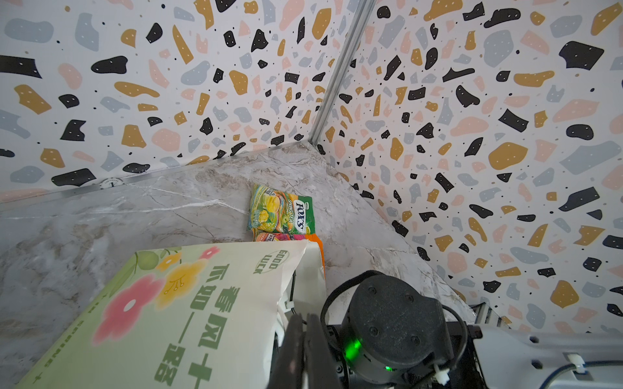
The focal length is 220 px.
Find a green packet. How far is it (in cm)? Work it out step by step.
Location: (282, 212)
Opposite edges: (250, 206), (313, 216)
Span in the image = sqrt((313 - 250)**2 + (216 - 206)**2) = 64 px
Actual span ~ 16.1 cm
Distance = focal length * actual span / span in the image = 220 * 16.1 / 64 = 55.3 cm
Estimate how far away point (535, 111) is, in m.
0.454
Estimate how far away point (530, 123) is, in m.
0.463
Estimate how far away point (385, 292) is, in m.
0.160
